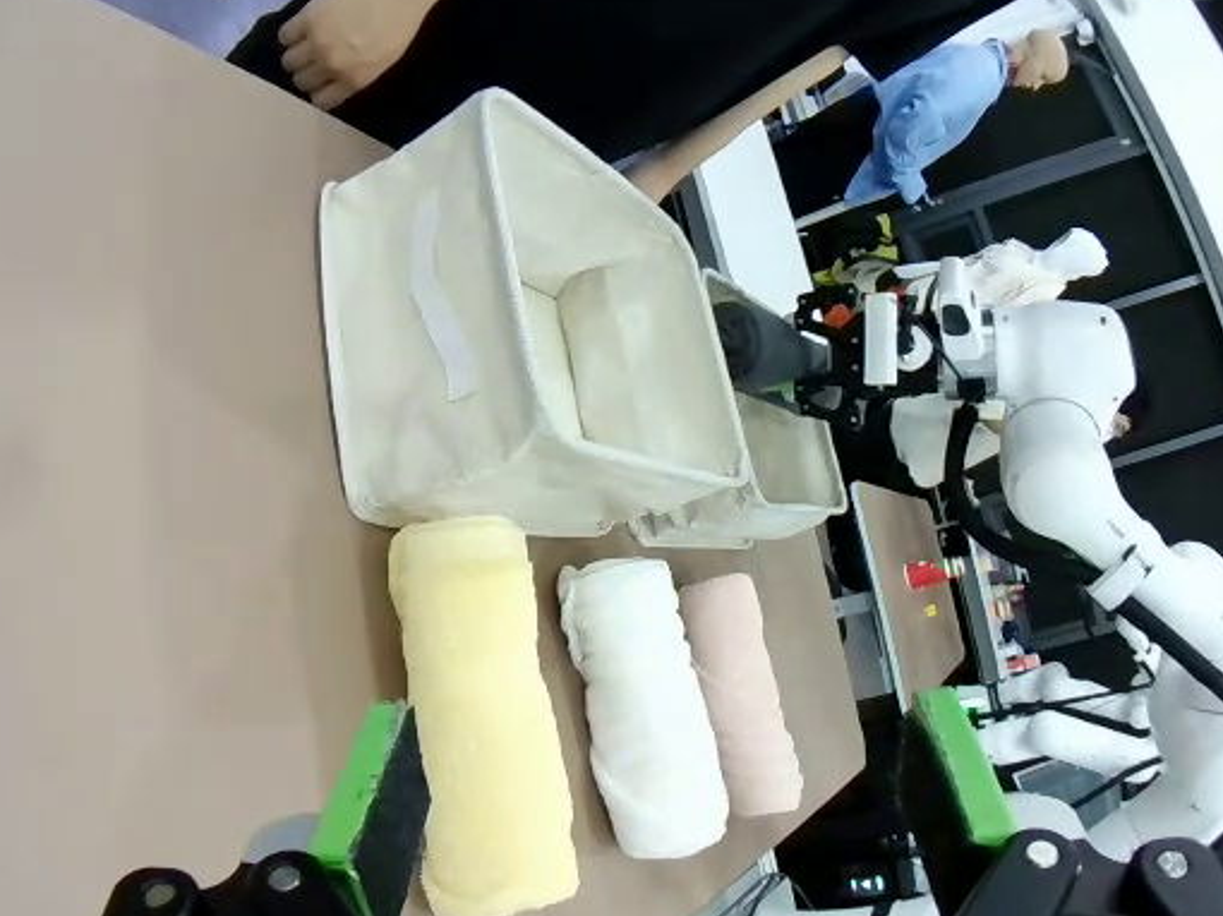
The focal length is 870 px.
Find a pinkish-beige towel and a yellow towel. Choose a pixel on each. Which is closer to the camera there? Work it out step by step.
Pinkish-beige towel: at (725, 619), depth ≈ 74.5 cm
Yellow towel: at (499, 859), depth ≈ 39.1 cm
Comparison: 39.1 < 74.5
Closer to the camera: yellow towel
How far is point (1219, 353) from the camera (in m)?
3.78
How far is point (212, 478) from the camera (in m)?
0.38
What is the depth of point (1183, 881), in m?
0.08
